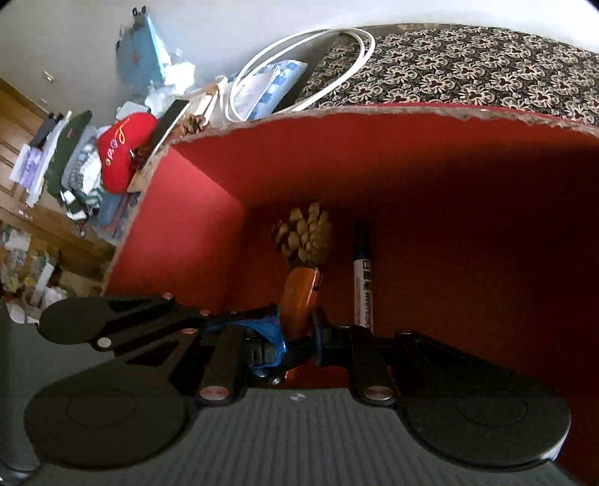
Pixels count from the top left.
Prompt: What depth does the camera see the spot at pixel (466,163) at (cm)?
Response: 11.1 cm

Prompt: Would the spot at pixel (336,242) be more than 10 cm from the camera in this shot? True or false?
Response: true

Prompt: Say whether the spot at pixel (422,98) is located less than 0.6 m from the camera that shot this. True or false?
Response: true

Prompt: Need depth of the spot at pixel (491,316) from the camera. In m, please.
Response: 0.150 m

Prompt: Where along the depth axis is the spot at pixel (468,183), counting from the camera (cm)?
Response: 12.4 cm

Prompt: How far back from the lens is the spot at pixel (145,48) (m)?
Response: 0.461 m

